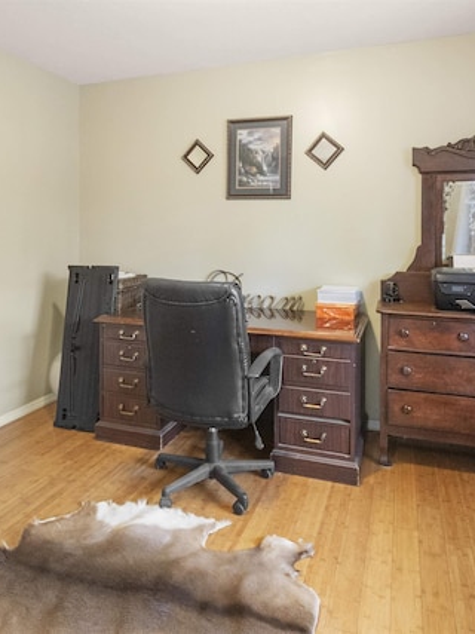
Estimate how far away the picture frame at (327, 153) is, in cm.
318.0
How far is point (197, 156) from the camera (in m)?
3.504
